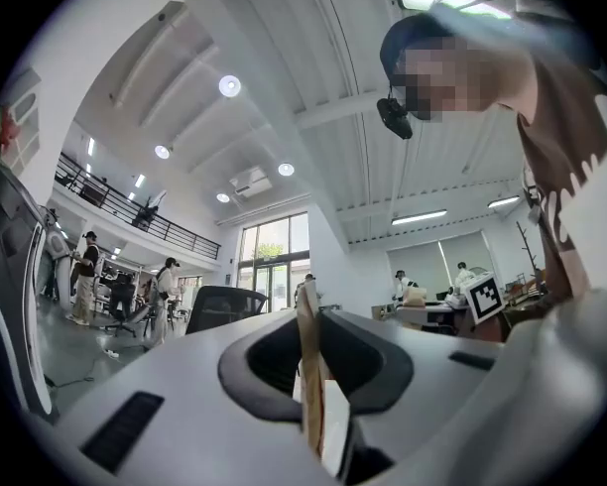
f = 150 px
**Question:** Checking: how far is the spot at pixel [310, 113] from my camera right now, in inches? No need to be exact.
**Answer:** 45 inches.

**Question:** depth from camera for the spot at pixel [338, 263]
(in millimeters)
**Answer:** 4417 millimeters.

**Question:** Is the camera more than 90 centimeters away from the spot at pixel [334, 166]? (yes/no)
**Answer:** Yes.

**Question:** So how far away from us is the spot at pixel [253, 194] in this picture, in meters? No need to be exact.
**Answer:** 5.74 meters.

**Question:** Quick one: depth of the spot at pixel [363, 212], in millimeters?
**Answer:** 2667 millimeters.

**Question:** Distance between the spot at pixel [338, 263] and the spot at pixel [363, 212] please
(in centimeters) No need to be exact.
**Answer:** 212 centimeters.

